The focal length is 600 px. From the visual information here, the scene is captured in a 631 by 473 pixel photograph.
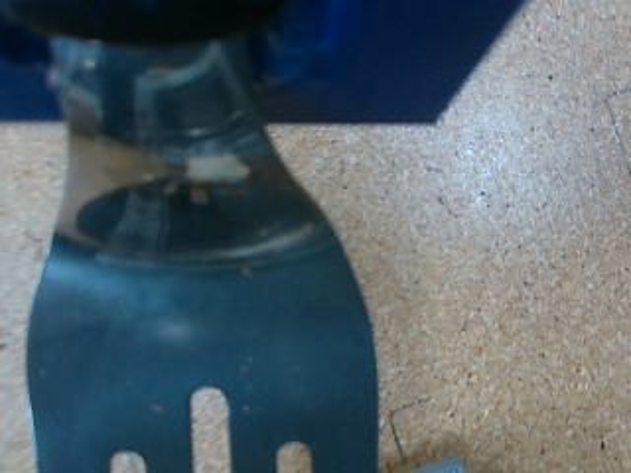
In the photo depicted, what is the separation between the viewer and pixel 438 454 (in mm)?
205

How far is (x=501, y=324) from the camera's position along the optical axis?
0.21 m

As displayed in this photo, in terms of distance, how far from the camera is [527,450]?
0.677 feet

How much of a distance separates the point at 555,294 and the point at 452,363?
0.140ft

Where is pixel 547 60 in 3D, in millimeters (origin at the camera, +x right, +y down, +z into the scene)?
(78, -61, 213)

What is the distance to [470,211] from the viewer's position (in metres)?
0.21

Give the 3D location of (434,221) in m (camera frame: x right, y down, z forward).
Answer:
(0.038, -0.004, 0.209)

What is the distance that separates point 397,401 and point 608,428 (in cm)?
7.3

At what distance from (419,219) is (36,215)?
0.429 feet

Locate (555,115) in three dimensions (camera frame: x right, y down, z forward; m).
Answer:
(0.080, -0.041, 0.212)

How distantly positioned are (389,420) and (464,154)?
9.5 centimetres

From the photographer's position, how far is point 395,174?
0.21 meters

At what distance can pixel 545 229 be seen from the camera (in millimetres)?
210

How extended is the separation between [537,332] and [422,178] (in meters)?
0.07

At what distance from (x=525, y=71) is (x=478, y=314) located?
0.09 meters

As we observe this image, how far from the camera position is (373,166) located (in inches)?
8.26

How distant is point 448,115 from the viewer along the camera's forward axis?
0.692ft

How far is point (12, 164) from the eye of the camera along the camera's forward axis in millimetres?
207
